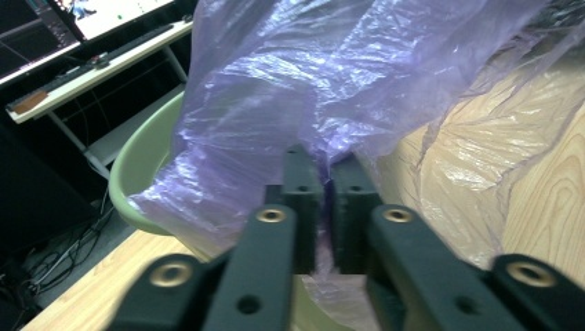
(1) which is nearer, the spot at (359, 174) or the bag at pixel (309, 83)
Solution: the spot at (359, 174)
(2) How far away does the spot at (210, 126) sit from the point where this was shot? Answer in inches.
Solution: 4.9in
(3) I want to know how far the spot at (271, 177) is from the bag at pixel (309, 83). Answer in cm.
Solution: 3.9cm
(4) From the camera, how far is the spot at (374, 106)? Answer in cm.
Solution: 10.4cm
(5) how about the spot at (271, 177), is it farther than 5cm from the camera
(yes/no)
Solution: yes
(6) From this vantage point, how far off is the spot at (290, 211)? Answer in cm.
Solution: 7.3cm
